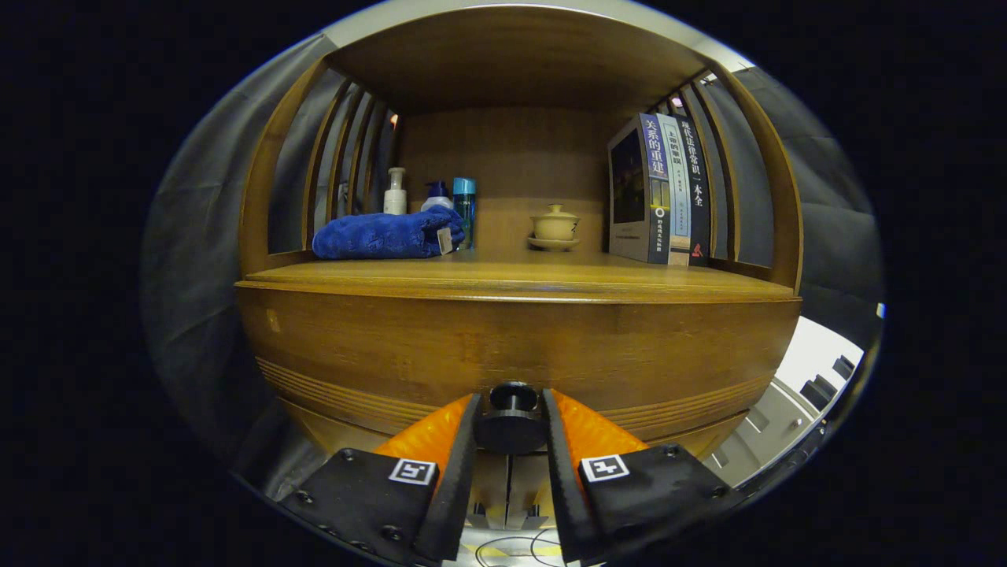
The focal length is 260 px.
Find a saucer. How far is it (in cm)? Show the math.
Position in the image: (554, 245)
Endpoints: (531, 243), (575, 245)
Size in pixels = sqrt((575 - 531)**2 + (245 - 243)**2) = 44 px
Actual size ~ 7.2 cm
Depth = focal length * actual size / size in pixels = 260 * 7.2 / 44 = 42.5 cm
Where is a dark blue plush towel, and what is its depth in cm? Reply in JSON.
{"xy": [379, 235], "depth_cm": 25.9}
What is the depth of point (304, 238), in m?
0.258
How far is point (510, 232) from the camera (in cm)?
49.0
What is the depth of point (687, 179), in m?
0.253
